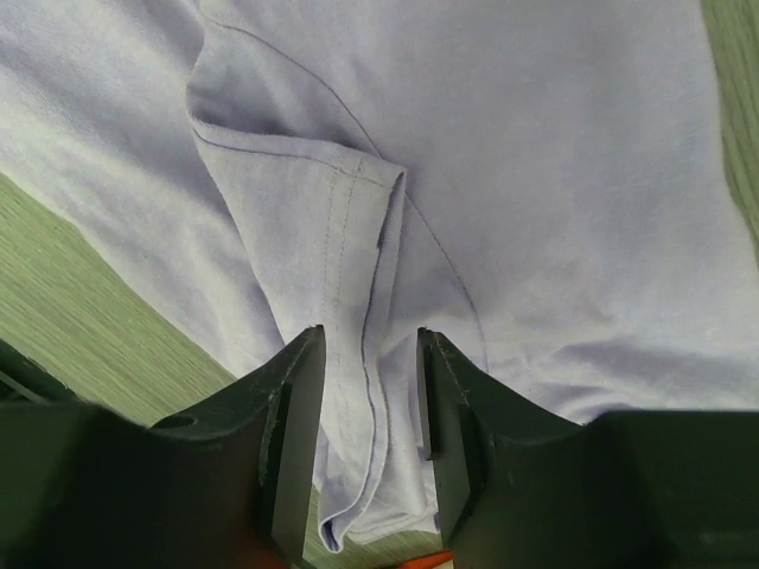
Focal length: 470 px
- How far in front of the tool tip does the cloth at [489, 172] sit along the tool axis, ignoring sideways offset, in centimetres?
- Approx. 5.2 cm.
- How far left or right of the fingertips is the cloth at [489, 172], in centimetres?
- About 4.0 cm right, I think.
